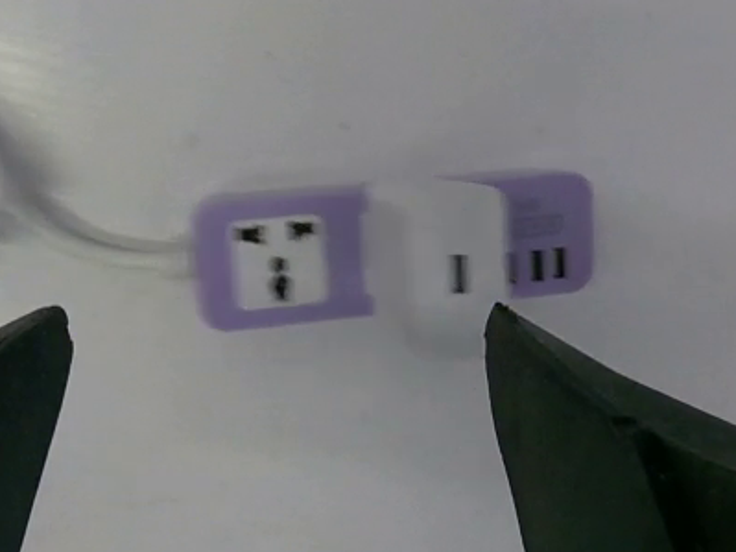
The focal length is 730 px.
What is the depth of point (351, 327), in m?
0.31
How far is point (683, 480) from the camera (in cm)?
7.1
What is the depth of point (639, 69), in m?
0.31
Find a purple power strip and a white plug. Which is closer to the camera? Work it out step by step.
Purple power strip: at (548, 204), depth ~ 28.3 cm
White plug: at (438, 231), depth ~ 21.5 cm
Depths: 21.5 < 28.3
Closer: white plug
